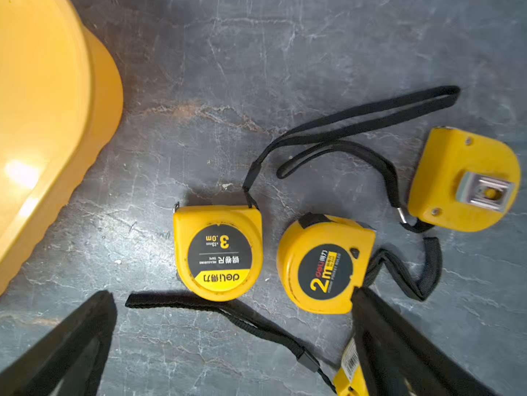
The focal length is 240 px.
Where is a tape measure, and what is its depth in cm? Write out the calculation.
Location: (218, 234)
Edge pixels: (218, 205), (218, 301)
Apparent span = 301 - 205 = 96 px
Real span ~ 5.5 cm
Depth = focal length * real span / apparent span = 240 * 5.5 / 96 = 13.8 cm
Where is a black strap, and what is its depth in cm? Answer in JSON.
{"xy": [261, 328], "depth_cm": 18.4}
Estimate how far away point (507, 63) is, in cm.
16.4
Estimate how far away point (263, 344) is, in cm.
19.1
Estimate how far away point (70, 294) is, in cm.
18.1
